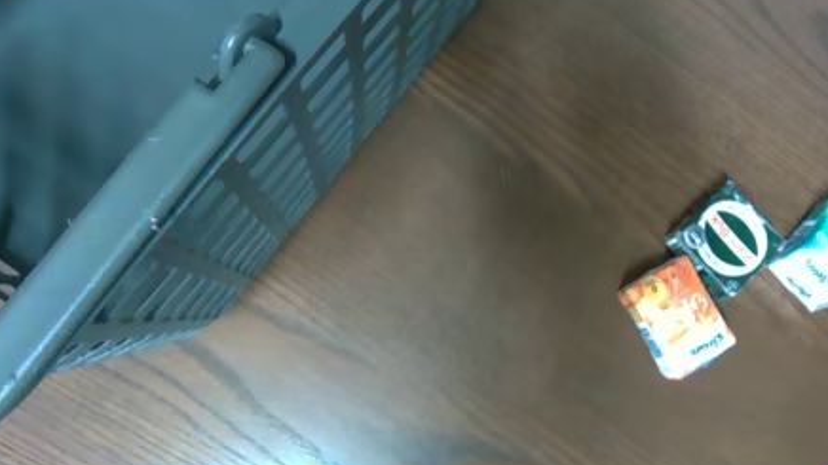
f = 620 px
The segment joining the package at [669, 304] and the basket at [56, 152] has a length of 43cm.
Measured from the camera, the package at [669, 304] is 43cm away.
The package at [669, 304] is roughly 5cm across.
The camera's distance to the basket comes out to 41cm.
